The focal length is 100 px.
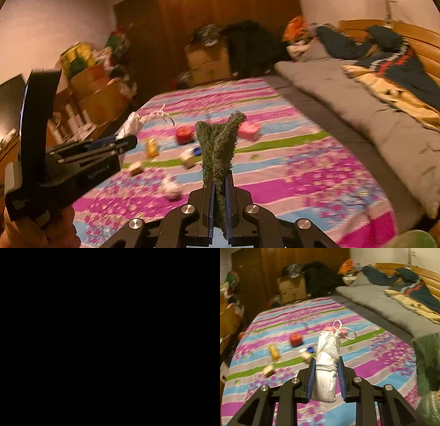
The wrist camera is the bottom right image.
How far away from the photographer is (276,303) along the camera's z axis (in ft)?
4.973

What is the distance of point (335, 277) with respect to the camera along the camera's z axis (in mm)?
1614

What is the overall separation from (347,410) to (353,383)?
258 mm

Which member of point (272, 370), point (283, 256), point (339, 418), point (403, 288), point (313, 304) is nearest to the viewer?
point (339, 418)

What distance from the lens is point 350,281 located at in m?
1.437

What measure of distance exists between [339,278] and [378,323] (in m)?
1.327

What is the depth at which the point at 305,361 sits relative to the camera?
0.445 meters

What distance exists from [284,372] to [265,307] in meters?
2.201

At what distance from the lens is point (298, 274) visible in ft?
4.248

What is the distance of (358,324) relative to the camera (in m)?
0.695

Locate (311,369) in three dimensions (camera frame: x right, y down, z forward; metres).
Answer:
(-0.017, 0.031, 0.094)

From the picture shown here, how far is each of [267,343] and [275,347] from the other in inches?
5.29

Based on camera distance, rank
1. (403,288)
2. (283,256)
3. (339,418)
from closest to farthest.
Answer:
(339,418), (403,288), (283,256)

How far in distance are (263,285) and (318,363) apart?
2.459m

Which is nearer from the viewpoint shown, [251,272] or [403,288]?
[403,288]

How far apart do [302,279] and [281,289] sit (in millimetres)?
383

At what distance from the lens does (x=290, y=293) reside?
1488 mm

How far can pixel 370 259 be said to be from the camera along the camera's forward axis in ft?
4.695

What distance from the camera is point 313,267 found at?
5.037 ft

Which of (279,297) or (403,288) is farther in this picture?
(279,297)

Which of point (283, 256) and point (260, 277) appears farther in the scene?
point (260, 277)

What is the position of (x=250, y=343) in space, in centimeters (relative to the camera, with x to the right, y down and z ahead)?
(-55.6, 4.6, 56.5)

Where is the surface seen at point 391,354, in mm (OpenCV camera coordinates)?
(306, 89, 442)
